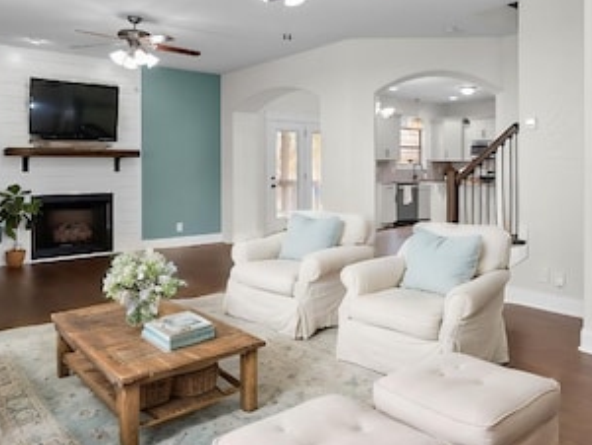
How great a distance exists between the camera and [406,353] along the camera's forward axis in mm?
3120

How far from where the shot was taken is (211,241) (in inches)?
356

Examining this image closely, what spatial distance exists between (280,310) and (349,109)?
303cm

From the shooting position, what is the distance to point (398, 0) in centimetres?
467

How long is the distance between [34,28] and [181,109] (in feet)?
8.60

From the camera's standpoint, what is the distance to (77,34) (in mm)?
6376

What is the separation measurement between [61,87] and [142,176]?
1608 mm

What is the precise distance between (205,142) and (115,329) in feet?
19.7

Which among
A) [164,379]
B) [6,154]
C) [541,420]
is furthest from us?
[6,154]

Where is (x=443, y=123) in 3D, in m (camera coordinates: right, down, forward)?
(3.35, -2.25, 11.55)

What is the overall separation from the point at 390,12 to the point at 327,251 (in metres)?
2.55

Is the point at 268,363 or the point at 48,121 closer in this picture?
the point at 268,363

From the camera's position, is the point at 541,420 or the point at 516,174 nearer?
the point at 541,420

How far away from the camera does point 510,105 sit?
555cm

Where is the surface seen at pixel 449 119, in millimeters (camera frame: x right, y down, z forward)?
(3484, -2339, 11535)

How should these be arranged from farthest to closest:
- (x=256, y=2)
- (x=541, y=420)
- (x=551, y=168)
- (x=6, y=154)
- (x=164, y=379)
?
1. (x=6, y=154)
2. (x=256, y=2)
3. (x=551, y=168)
4. (x=164, y=379)
5. (x=541, y=420)

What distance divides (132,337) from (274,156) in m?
6.76

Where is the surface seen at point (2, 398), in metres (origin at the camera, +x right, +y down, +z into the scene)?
(-1.53, 0.92, 3.33)

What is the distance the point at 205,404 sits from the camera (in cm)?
280

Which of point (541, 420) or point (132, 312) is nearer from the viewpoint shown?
point (541, 420)

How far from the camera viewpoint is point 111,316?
11.2ft

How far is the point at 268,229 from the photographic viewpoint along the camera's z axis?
9403 mm

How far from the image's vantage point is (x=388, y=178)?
10.9 metres
